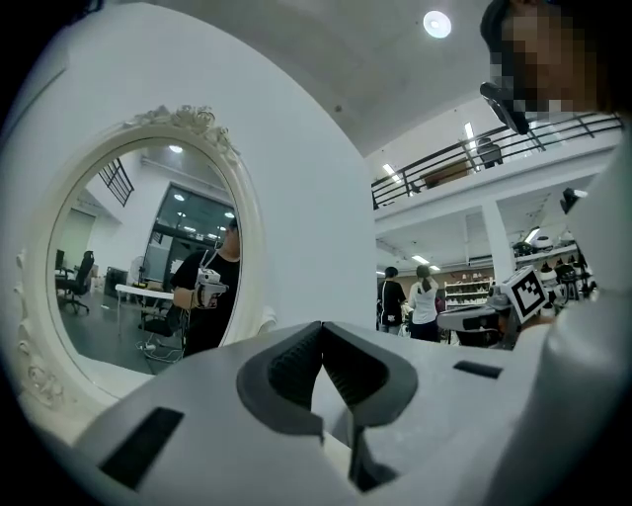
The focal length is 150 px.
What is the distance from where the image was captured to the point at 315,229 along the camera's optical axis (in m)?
0.443

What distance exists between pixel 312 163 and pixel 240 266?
41.1 cm

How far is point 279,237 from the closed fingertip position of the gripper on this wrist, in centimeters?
27.8

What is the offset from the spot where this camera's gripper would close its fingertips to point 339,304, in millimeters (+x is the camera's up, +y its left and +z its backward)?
(-123, -57, -356)

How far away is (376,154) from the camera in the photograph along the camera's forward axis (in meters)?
3.926

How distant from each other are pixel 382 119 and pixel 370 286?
4379mm

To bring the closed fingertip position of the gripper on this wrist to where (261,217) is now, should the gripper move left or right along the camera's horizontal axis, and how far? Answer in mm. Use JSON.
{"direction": "left", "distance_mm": 133}

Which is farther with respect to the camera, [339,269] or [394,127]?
[394,127]

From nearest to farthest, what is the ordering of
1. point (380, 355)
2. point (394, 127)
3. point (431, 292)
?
1. point (380, 355)
2. point (431, 292)
3. point (394, 127)

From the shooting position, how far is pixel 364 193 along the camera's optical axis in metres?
0.724

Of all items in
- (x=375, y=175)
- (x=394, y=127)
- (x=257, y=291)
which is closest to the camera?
(x=257, y=291)

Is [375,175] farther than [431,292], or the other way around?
[375,175]

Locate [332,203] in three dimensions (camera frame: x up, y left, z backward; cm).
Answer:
(17.0, -4.7, -51.6)

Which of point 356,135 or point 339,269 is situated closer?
point 339,269

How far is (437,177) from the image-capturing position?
2624 mm

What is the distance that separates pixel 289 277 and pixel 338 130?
0.784 metres

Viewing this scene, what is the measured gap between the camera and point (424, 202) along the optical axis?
2.298 m

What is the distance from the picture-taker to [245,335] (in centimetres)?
24.7

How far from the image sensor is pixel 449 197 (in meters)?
2.097

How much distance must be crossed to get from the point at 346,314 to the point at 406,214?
2.749 metres

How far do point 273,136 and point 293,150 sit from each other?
7.9 centimetres

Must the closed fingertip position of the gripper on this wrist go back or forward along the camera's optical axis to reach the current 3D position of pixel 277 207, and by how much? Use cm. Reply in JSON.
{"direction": "forward", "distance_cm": 25.1}

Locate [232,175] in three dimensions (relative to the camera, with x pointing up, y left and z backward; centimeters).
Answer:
(17.1, 19.6, -29.0)

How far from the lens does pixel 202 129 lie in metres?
0.236

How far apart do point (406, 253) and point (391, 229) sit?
85.70 inches

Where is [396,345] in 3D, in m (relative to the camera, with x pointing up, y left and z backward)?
(-0.050, -0.041, -0.066)

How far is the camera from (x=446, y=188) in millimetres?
2076
